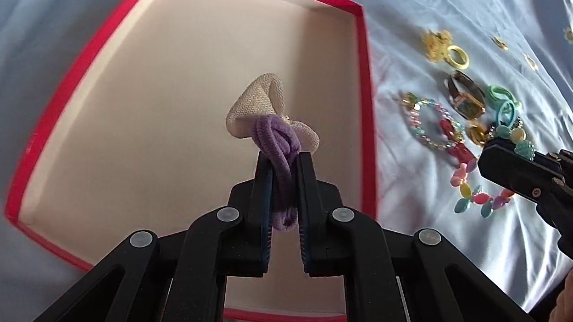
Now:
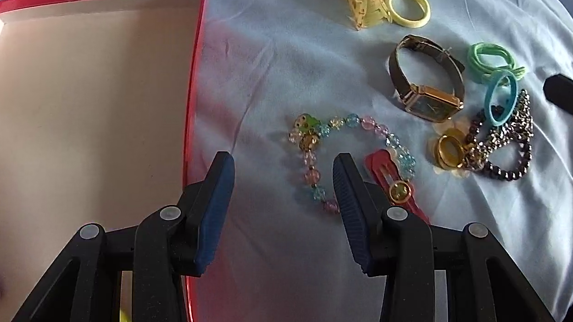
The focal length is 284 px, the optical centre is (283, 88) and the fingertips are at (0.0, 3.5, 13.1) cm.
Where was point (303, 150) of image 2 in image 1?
[408, 109]
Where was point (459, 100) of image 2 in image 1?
[484, 108]
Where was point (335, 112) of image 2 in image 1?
[423, 97]
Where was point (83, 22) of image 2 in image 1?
[263, 1]
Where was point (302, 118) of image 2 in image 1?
[408, 94]
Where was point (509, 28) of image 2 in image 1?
[512, 83]
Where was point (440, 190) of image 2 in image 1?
[474, 151]
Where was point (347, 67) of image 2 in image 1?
[427, 77]
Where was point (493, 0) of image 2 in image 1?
[505, 65]
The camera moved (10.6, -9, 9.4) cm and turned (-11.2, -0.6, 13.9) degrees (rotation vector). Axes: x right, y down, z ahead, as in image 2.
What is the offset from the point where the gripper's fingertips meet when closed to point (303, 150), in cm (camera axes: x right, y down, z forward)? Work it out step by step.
In image 1: (408, 109)
Lens distortion: small
Without the rotation = (408, 109) rotated by (11.2, 0.6, -13.9) degrees = (408, 22)
Disparity in y = 22 - 150 = -128 px
Pixels from centre = 22 - 88 = -66 px
Depth = (focal length * move down - pixels from centre * move ahead) / disparity = (284 * (-9) - (-66) * 9.4) / (-128) = (-2556 - (-620.4)) / (-128) = -1935.6 / (-128) = 15.1 cm
Right of the camera = (x - centre x) * depth / focal length = (303 - 283) * 15.1 / 284 = 1.1 cm
Down from the camera = (y - centre y) * depth / focal length = (150 - 88) * 15.1 / 284 = 3.3 cm
From the fingertips = (right, down, depth) - fingertips = (1.1, 3.3, 15.1) - (0.0, 3.5, 13.1) = (1.1, -0.2, 2.0) cm
Between the fingers? no
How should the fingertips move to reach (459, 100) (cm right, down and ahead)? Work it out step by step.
In image 1: (484, 108)
Lens distortion: too large to triangulate
Depth ≈ 16.4 cm
Right of the camera ≈ 11.9 cm
Down from the camera ≈ 0.8 cm
From the fingertips = (right, down, depth) - fingertips = (11.9, 0.8, 16.4) - (0.0, 3.5, 13.1) = (11.9, -2.7, 3.3) cm
Between the fingers? no
